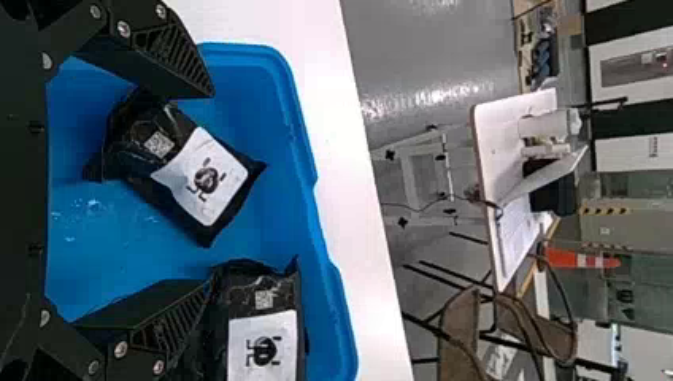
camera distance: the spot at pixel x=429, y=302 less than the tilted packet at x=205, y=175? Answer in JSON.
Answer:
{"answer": false}
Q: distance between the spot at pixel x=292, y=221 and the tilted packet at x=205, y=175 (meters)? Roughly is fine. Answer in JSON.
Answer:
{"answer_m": 0.10}
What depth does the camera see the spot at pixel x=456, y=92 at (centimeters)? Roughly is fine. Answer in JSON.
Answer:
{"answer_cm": 270}
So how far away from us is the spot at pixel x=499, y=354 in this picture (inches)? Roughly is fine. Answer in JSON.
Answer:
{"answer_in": 127}
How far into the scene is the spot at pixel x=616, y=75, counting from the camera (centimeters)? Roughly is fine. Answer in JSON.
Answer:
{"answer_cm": 795}
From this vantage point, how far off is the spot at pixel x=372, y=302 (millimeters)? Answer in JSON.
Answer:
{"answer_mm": 496}
